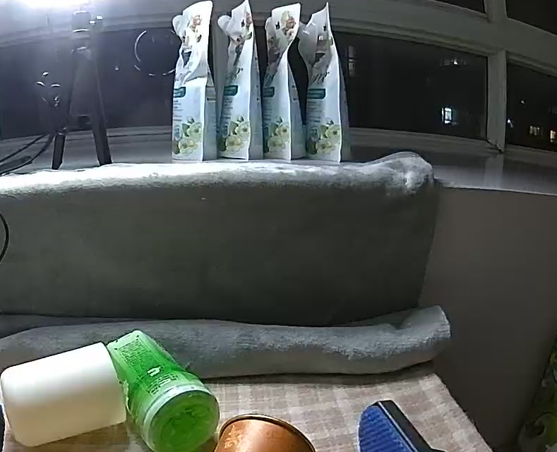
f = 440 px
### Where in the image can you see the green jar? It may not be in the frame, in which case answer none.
(169, 401)

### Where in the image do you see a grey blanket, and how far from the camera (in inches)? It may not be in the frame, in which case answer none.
(176, 257), 16.6 inches

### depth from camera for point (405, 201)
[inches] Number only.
17.6

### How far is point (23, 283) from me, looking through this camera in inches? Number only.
15.6

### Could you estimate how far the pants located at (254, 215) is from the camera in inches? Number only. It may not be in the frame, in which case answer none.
none

